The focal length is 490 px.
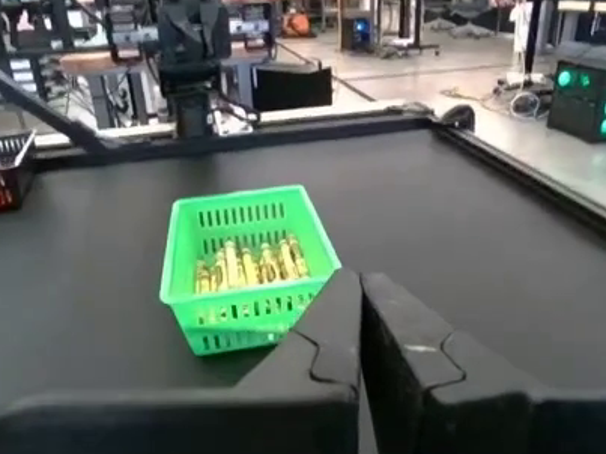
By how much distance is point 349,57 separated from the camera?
4970 millimetres

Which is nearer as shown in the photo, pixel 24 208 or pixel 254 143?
pixel 24 208

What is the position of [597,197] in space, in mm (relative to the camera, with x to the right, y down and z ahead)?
(1429, -143, 2337)

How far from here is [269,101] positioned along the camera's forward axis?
8.159 ft

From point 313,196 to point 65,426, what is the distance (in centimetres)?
52.7

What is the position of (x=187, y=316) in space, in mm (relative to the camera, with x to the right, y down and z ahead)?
(-71, 55, 303)

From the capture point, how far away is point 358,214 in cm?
51.3

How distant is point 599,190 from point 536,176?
88.85 inches

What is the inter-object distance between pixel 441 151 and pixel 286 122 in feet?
0.849

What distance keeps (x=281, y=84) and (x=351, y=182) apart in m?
2.038

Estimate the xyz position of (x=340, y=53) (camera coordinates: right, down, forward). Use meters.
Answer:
(0.391, -1.801, 5.032)

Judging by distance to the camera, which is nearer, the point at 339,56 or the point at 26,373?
the point at 26,373

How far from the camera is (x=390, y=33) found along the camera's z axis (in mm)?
5131

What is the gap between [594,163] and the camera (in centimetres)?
271.8

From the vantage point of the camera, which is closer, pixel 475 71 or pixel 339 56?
pixel 475 71

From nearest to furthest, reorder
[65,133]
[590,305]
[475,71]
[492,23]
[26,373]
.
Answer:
[26,373] < [590,305] < [65,133] < [475,71] < [492,23]

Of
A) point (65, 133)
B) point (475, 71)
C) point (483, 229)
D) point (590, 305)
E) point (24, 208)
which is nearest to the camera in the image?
point (590, 305)

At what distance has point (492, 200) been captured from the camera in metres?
0.520

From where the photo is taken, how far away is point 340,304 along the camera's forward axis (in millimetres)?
85

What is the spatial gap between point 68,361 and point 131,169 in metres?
0.390

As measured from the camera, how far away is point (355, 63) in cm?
474.8

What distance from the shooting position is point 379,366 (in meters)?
0.082

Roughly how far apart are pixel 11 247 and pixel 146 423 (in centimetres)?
53.2
